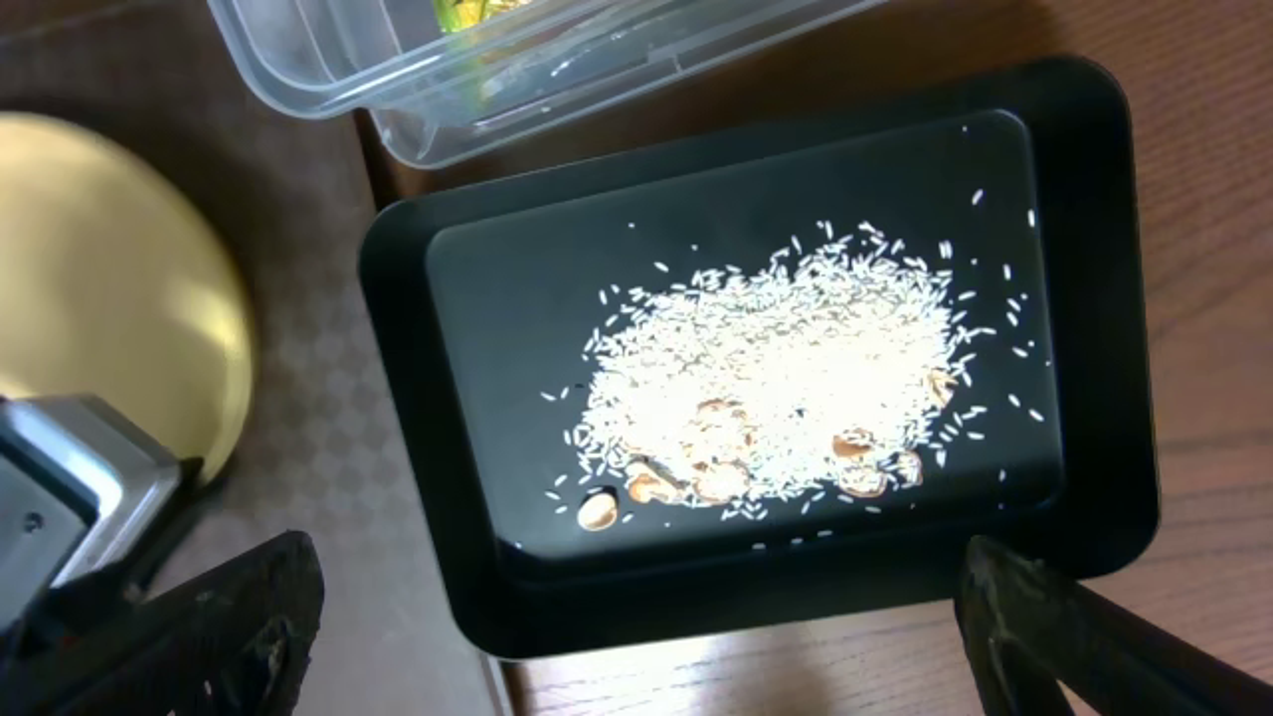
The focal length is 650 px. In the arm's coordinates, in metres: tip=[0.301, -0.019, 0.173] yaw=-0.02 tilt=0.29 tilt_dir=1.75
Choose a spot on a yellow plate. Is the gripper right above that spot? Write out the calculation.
Yellow plate: pixel (126, 319)
Spot straight below the gripper: (658, 379)
Offset right in the picture ≈ -0.236 m
Offset up in the picture ≈ 0.022 m
Picture right, in the arm's axes = (cos(yaw), sin(yaw)) = (cos(-0.02), sin(-0.02)) = (1.000, -0.020)
Picture up, in the arm's axes = (-sin(yaw), cos(yaw)) = (0.020, 1.000)
Move = offset right × picture right + offset up × picture up = -0.236 × (1.000, -0.020) + 0.022 × (0.020, 1.000) = (-0.236, 0.027) m
Target = tip + move = (0.301, -0.019) + (-0.236, 0.027) = (0.065, 0.008) m
Length of the move = √((-0.236)² + 0.027²) = 0.238 m
Lined up (within 0.02 m)? 0.238 ≥ 0.02, so no
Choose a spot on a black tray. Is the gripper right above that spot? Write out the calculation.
Black tray: pixel (492, 257)
Spot straight below the gripper: (658, 379)
Offset right in the picture ≈ -0.071 m
Offset up in the picture ≈ 0.051 m
Picture right, in the arm's axes = (cos(yaw), sin(yaw)) = (cos(-0.02), sin(-0.02)) = (1.000, -0.020)
Picture up, in the arm's axes = (-sin(yaw), cos(yaw)) = (0.020, 1.000)
Move = offset right × picture right + offset up × picture up = -0.071 × (1.000, -0.020) + 0.051 × (0.020, 1.000) = (-0.070, 0.052) m
Target = tip + move = (0.301, -0.019) + (-0.070, 0.052) = (0.231, 0.033) m
Length of the move = √((-0.070)² + 0.052²) = 0.087 m
Lined up (within 0.02 m)? 0.087 ≥ 0.02, so no
